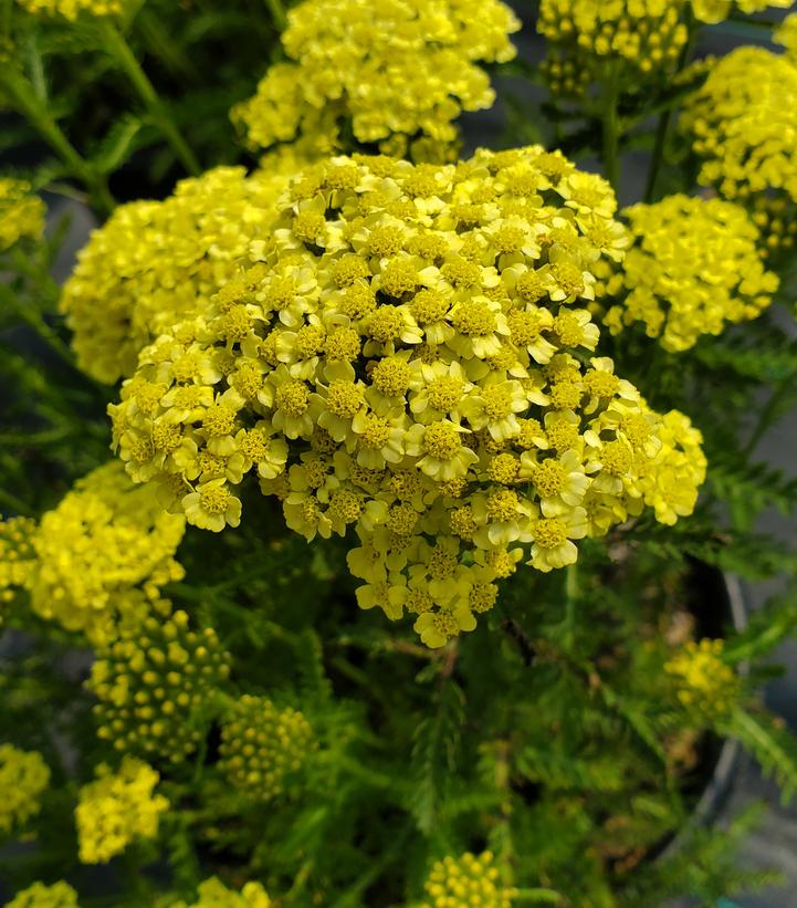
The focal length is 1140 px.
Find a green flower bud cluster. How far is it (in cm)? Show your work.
Pixel: (156, 686)
Opposite edges: (117, 749), (191, 630)
Span in pixels = sqrt((191 - 117)**2 + (749 - 630)**2) = 140 px
True span ~ 2.8 cm
Distance = focal length * true span / span in pixels = 1140 * 2.8 / 140 = 22.8 cm
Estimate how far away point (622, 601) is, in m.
0.291
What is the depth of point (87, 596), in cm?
22.3
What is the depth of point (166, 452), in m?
0.193
